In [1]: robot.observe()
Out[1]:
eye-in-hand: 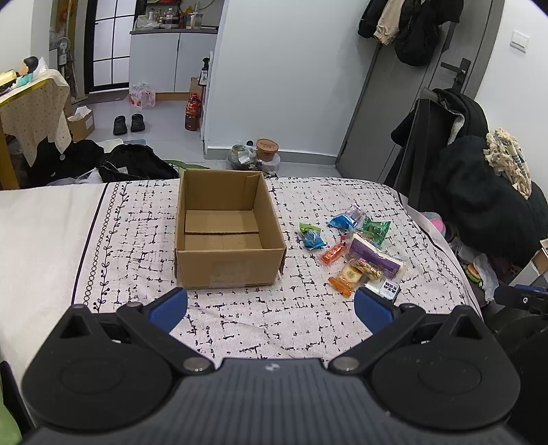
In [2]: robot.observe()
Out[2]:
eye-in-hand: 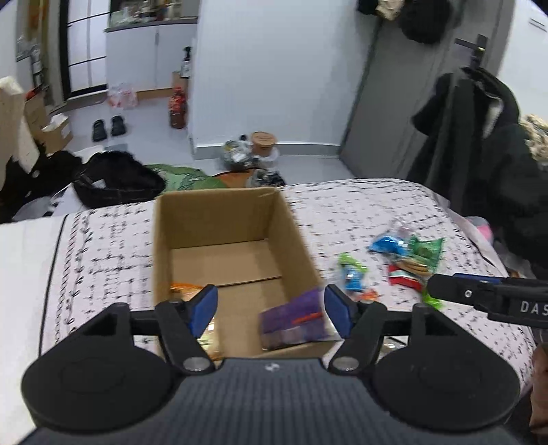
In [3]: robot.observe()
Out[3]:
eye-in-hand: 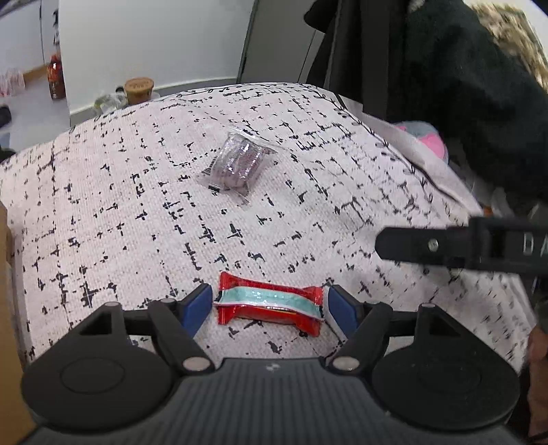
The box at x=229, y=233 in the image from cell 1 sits 0.478 m from the camera.
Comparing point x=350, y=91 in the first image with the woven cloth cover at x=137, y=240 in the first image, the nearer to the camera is the woven cloth cover at x=137, y=240 in the first image.
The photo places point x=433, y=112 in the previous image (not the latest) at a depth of 0.607 m.
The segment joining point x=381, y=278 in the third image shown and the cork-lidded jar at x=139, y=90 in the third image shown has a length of 1.091 m.
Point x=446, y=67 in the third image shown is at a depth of 0.214 m.
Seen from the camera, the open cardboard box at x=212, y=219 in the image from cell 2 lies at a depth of 0.323 m.
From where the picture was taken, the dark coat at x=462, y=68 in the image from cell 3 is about 0.196 m away.
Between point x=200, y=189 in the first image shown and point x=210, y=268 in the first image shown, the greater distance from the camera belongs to point x=200, y=189 in the first image shown.
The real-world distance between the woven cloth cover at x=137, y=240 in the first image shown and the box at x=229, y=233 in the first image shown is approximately 0.177 m.
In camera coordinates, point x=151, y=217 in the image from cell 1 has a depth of 0.470 m.
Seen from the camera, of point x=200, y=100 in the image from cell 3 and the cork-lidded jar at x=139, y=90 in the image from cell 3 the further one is the cork-lidded jar at x=139, y=90 in the image from cell 3.
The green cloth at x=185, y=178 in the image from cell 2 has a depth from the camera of 1.185 m.
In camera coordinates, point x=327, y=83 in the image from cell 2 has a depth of 1.227 m.
